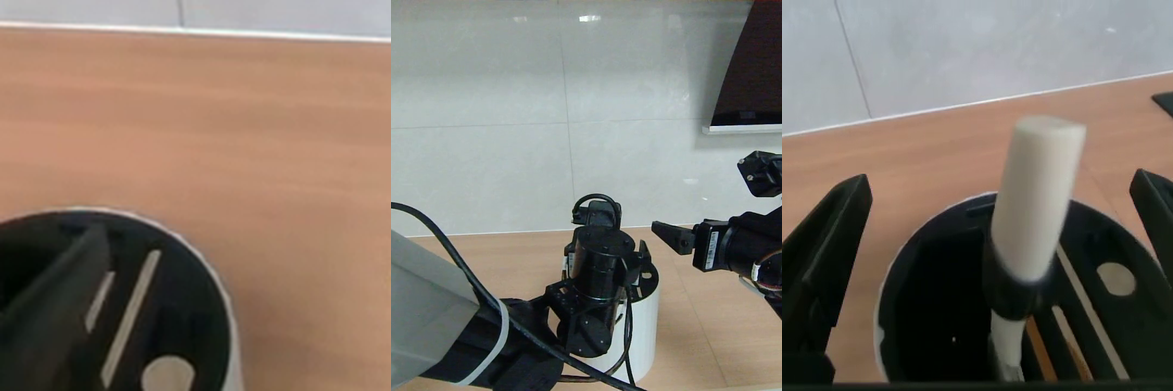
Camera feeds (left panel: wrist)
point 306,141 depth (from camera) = 25 inches
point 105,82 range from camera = 29 inches
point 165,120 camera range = 27 inches
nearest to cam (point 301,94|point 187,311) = Point 187,311
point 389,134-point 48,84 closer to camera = Point 389,134
